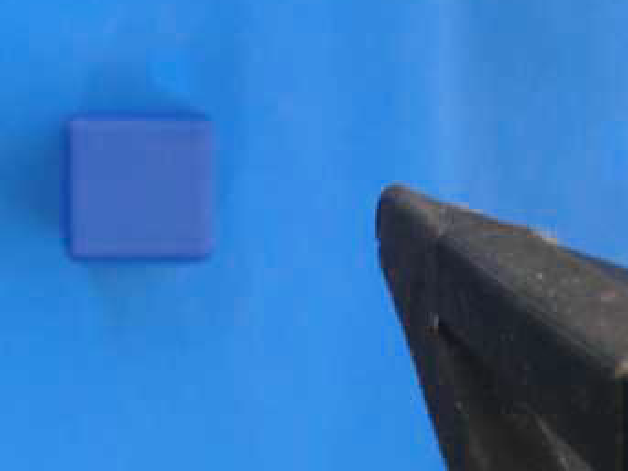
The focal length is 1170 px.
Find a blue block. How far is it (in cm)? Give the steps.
Location: (140, 186)
Edges: (63, 184), (215, 184)
Span in pixels = 215 − 63 = 152 px
Actual span ≈ 4.0 cm
Distance = focal length × actual span / span in pixels = 1170 × 4.0 / 152 = 30.8 cm
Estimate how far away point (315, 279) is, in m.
0.36
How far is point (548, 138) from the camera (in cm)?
35.5
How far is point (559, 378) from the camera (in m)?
0.10
